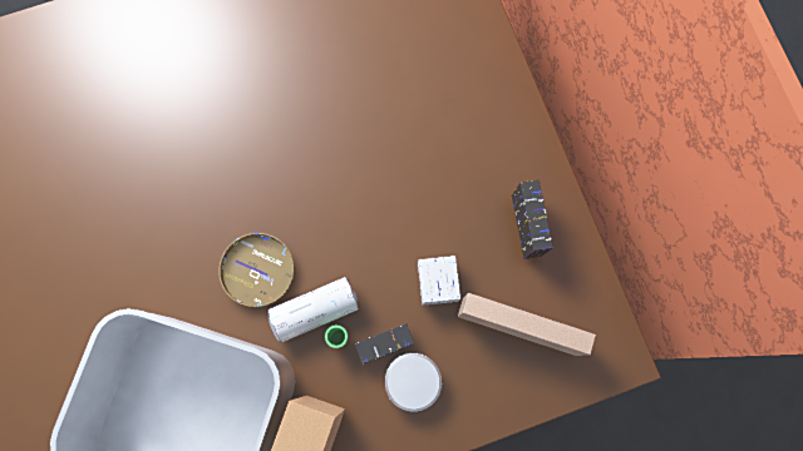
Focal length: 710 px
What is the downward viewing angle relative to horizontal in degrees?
79°.

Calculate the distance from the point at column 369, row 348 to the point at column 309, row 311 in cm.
10.6 cm.

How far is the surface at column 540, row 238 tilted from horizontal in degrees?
0°.

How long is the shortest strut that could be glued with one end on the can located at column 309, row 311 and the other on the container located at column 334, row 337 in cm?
1.1 cm.

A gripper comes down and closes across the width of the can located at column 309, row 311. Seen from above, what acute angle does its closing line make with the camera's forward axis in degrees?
23°.

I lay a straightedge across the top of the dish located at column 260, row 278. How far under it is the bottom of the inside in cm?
1.4 cm.

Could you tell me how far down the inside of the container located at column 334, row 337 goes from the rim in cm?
4.7 cm.

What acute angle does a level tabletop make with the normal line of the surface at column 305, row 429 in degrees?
90°.

